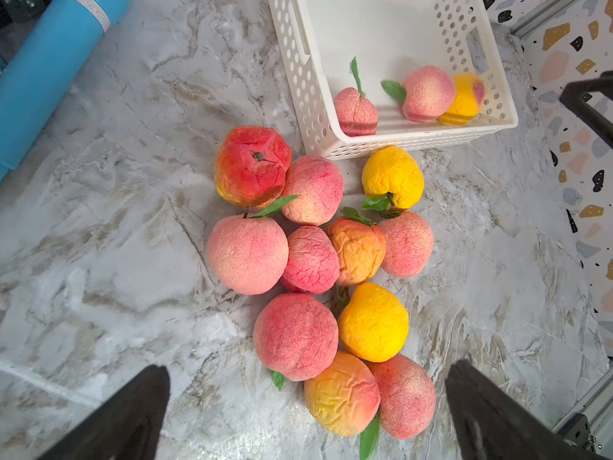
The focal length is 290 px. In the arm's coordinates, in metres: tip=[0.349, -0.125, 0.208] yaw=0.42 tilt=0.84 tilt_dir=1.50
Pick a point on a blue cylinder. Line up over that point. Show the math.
Blue cylinder: at (37, 79)
Spot straight below the gripper: (210, 325)
Error right in the picture ≈ -0.141 m
Error up in the picture ≈ 0.170 m
Picture right, in the arm's axes = (cos(yaw), sin(yaw)) = (cos(0.42), sin(0.42)) = (0.913, 0.408)
Picture up, in the arm's axes = (-sin(yaw), cos(yaw)) = (-0.408, 0.913)
Move = error right × picture right + error up × picture up = -0.141 × (0.913, 0.408) + 0.170 × (-0.408, 0.913) = (-0.198, 0.098) m
New position = tip + move = (0.349, -0.125) + (-0.198, 0.098) = (0.151, -0.027) m
Distance to move = √((-0.198)² + 0.098²) = 0.221 m
Lined up before the move (within 0.02 m)? 0.221 ≥ 0.02, so no
